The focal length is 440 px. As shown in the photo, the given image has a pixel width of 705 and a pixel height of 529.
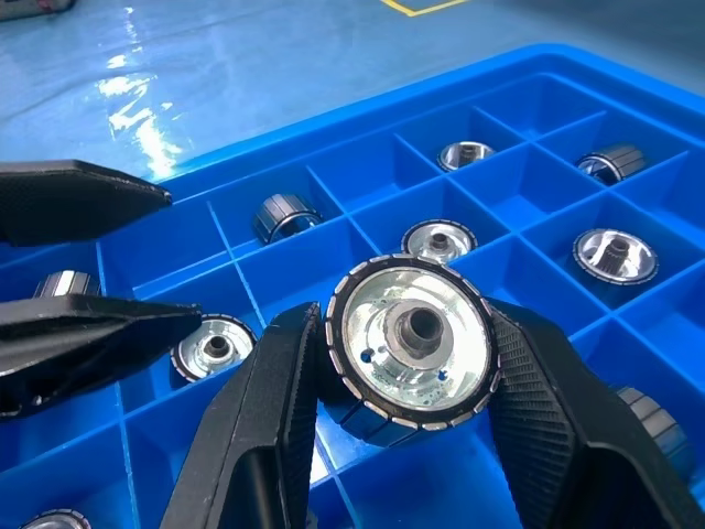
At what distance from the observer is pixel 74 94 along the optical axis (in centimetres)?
44.8

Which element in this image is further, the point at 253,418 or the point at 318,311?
the point at 318,311

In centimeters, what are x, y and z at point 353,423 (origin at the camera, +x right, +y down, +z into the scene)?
(0.1, 3.1, 8.4)

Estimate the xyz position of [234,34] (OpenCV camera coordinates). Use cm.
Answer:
(-13.7, -27.9, 52.3)

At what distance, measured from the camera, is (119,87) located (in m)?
0.449

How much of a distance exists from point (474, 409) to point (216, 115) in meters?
0.375

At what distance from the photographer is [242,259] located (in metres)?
0.191

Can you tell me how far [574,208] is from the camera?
0.642 ft

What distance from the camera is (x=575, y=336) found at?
150 millimetres

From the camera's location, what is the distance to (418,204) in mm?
223

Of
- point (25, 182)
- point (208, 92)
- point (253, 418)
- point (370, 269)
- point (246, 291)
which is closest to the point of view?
point (253, 418)

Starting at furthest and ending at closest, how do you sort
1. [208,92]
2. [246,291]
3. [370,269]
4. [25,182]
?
[208,92] > [246,291] > [25,182] > [370,269]

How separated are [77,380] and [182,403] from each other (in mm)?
61

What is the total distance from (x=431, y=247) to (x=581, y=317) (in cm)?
6.8

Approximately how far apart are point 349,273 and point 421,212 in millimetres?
143

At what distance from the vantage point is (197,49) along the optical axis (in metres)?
0.503

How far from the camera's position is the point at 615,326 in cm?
15.2

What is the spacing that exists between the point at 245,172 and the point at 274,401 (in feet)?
0.562

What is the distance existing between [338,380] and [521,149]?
0.193 m

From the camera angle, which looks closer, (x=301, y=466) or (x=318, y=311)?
(x=301, y=466)

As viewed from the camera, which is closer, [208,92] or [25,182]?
[25,182]

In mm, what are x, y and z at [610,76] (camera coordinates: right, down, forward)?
(139, -99, 226)

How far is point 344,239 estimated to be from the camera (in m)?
0.212
